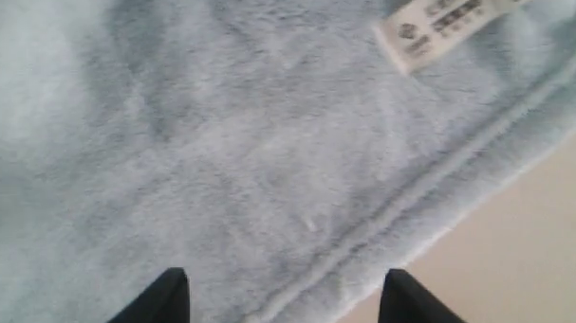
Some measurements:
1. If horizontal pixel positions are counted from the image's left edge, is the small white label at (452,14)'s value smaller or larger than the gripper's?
Larger.
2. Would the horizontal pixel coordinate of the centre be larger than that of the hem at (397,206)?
No.
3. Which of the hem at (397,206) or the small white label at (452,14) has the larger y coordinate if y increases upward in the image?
The small white label.
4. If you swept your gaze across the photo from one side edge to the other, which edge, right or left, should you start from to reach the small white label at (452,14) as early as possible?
Right.
